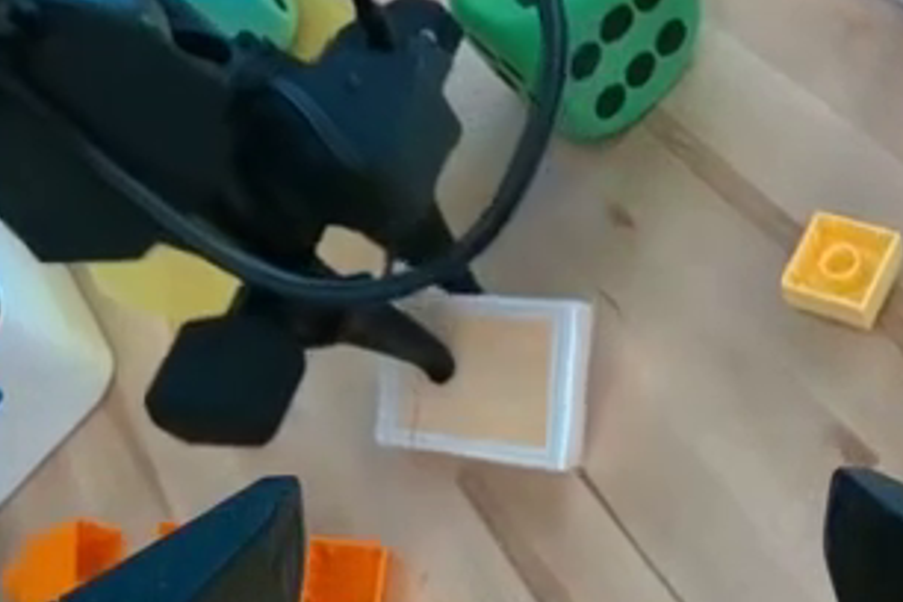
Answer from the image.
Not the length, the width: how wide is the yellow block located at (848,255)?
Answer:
approximately 3.6 cm
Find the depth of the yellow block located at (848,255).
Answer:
approximately 34.5 cm
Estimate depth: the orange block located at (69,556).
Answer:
approximately 45.9 cm
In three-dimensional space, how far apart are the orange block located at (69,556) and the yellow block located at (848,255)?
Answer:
approximately 37.3 cm
